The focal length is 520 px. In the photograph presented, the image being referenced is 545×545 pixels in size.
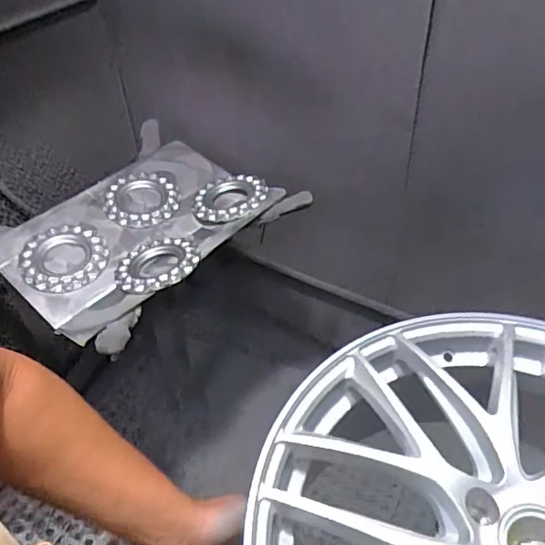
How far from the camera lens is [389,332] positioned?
55.1cm

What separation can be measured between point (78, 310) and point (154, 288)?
0.487 ft

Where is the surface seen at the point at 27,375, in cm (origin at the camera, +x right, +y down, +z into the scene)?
(-21.3, 9.0, 44.7)

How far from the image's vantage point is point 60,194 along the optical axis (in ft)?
4.526

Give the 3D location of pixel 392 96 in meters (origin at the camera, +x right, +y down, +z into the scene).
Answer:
(0.242, -0.356, 1.046)

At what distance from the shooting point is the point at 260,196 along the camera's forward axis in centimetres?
109.3

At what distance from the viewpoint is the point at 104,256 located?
1.026 metres

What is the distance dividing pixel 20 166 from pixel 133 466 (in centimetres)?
101.4

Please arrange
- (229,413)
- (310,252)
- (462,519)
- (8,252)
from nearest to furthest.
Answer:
(462,519), (8,252), (310,252), (229,413)

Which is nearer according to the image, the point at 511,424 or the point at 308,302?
the point at 511,424

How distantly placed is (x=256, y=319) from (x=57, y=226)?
75.8 cm

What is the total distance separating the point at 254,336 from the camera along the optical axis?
166.7 centimetres

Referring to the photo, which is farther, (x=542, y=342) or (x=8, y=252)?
(x=8, y=252)

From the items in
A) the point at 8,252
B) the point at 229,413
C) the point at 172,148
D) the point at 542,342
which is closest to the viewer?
the point at 542,342

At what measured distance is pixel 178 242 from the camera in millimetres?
1027

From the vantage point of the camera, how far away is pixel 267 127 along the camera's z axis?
3.842 feet

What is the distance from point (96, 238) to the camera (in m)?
1.043

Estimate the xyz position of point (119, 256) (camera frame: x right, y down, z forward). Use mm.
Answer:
(-307, -31, 1031)

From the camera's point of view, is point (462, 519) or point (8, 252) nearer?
point (462, 519)

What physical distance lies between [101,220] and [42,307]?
238 mm

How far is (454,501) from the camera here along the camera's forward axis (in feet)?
1.418

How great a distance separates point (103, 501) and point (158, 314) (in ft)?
3.247

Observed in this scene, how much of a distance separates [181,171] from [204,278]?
475mm
